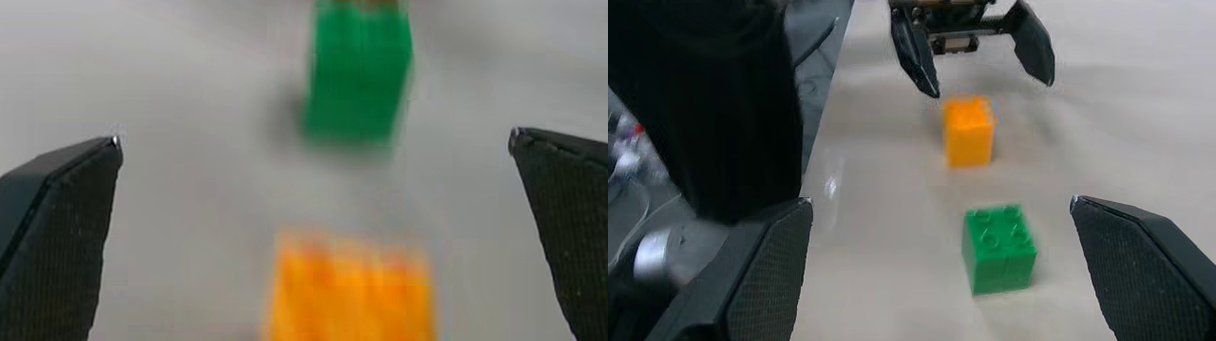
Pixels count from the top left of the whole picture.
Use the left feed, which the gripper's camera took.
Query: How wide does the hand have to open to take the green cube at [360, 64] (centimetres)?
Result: Around 3.0 centimetres.
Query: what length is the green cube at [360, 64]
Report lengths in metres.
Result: Around 0.046 metres.
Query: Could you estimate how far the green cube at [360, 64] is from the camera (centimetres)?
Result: Around 17.4 centimetres.
